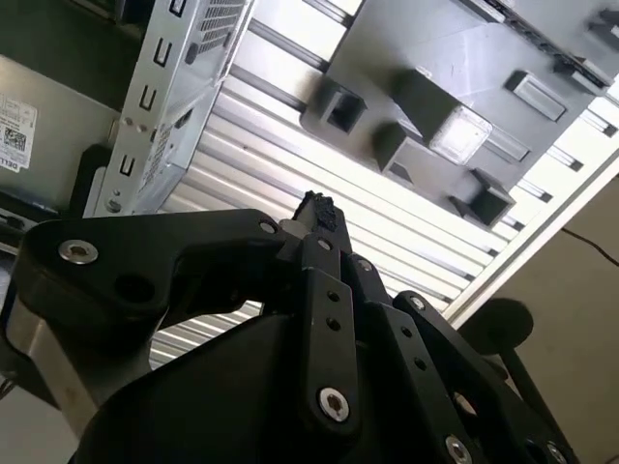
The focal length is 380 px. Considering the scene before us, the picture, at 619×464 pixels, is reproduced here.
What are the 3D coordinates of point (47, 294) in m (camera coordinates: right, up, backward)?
(-0.044, -0.011, -0.064)

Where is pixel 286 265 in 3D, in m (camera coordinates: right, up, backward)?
(-0.006, -0.009, -0.105)

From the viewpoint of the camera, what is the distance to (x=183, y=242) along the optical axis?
8.5cm

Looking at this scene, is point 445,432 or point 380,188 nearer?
point 445,432

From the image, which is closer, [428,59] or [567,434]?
[428,59]

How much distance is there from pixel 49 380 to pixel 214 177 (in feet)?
1.065

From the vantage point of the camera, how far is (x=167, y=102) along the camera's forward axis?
17.9cm

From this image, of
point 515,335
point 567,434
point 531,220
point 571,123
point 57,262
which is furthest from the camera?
point 567,434

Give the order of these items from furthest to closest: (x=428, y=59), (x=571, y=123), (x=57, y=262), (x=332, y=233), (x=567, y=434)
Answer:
(x=567, y=434) > (x=571, y=123) > (x=428, y=59) > (x=332, y=233) > (x=57, y=262)

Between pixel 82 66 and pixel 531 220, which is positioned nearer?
pixel 82 66

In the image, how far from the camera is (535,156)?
357mm

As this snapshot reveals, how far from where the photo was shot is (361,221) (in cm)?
40.6

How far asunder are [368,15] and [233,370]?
310 millimetres

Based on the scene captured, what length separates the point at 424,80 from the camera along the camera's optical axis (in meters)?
0.291

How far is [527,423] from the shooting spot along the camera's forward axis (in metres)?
0.082

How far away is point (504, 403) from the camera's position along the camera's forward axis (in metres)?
0.085

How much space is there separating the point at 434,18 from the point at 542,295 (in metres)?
1.523

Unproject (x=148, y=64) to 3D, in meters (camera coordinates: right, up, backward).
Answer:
(-0.071, 0.074, -0.167)

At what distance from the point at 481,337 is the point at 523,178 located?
1426 millimetres

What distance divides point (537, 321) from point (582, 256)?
0.338 meters

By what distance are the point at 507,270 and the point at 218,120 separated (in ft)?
1.168

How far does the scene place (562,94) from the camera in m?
0.326

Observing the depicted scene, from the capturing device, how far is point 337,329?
0.082m
